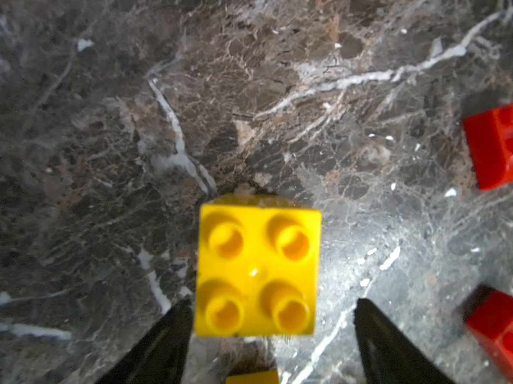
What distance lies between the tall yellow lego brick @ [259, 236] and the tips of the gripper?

About 5.6 centimetres.

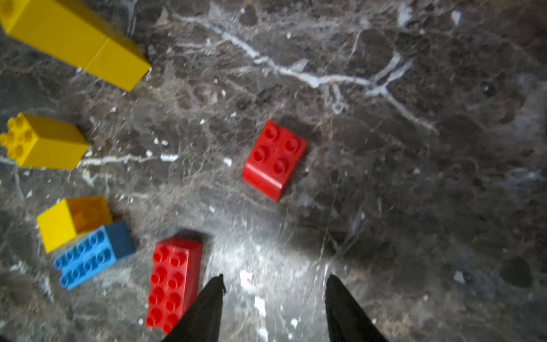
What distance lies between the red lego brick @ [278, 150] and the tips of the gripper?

About 7.6 centimetres.

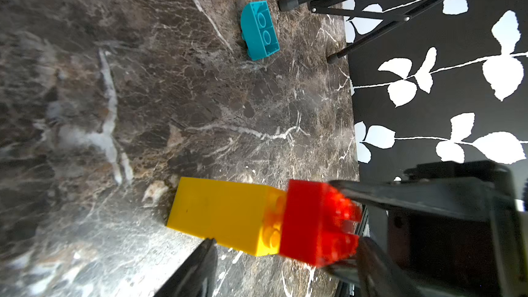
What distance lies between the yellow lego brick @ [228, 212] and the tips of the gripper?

About 3.6 centimetres.

